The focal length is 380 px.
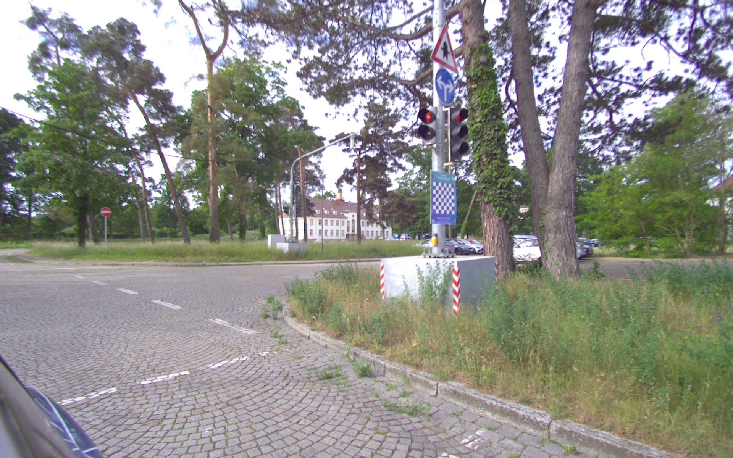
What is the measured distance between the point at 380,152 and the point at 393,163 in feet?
8.64

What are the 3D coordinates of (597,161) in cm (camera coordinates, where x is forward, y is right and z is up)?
(1370, 852, 232)

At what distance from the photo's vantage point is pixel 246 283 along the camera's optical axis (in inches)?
492

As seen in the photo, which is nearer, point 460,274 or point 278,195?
point 460,274

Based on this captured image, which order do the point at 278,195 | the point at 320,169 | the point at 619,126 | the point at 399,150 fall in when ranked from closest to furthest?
the point at 619,126 → the point at 399,150 → the point at 320,169 → the point at 278,195

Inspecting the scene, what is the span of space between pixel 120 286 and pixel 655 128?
1749 cm

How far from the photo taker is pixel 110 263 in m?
23.2

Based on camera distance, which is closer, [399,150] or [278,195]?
[399,150]

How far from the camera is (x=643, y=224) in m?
25.6

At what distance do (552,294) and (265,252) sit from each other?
20.2 m

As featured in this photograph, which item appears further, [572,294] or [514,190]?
[514,190]

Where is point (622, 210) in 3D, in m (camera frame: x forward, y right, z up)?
(22.92, 15.74, 1.00)

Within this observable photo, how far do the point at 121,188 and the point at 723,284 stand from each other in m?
30.9

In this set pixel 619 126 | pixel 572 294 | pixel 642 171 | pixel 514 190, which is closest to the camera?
pixel 572 294

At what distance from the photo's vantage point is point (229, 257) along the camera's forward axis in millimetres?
23703

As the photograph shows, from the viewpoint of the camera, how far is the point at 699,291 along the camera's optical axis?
6.39 m

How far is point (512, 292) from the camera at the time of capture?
736 centimetres

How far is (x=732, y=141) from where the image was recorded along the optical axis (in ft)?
76.0

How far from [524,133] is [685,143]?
2319cm

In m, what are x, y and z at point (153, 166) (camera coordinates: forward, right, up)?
(58.36, -31.73, 9.15)

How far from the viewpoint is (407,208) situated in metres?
37.0

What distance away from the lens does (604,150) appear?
12938mm

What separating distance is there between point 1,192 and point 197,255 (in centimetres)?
8222
